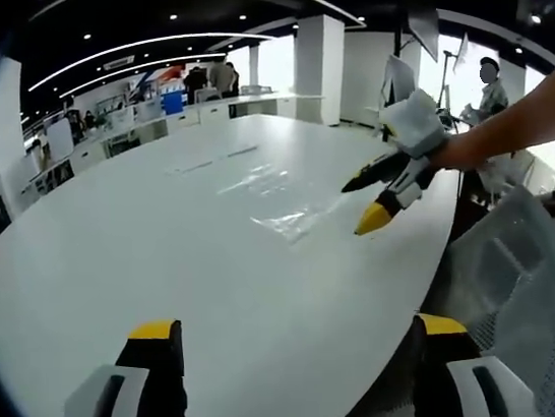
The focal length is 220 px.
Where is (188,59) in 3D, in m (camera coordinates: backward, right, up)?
(-4.686, -2.625, 4.267)

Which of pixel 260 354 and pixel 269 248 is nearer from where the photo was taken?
pixel 260 354

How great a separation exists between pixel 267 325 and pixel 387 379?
13.2 cm

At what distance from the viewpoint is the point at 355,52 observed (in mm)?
3629

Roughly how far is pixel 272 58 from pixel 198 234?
19.699 feet

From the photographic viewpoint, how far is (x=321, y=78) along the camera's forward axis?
153.12 inches

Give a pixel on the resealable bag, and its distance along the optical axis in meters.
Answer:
(288, 220), 0.345 meters

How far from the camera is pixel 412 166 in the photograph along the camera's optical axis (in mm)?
227

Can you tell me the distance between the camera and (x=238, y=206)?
1.246 ft

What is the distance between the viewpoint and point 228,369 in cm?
15.2

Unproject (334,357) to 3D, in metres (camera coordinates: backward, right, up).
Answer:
(-0.159, 0.051, -0.137)

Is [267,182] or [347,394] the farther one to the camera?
[267,182]

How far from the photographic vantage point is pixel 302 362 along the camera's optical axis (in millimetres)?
158

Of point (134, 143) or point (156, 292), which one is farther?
point (134, 143)

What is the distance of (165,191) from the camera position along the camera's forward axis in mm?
448

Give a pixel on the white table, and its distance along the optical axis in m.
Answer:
[117,252], 0.281 m

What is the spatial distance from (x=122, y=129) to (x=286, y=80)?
4.134 meters

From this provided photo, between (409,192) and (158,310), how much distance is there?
0.322 m

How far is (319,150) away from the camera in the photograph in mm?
649
